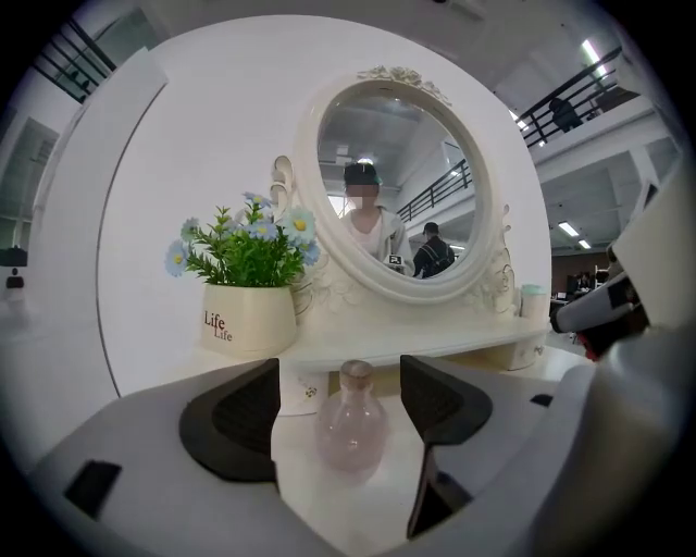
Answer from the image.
Comparing how far the surface at (347, 332) and the surface at (225, 288) are from the camera, the farther is the surface at (347, 332).
The distance between the lens and the surface at (209, 318) is 0.148 m.
The camera sees the surface at (253, 162) at a depth of 0.258 m.
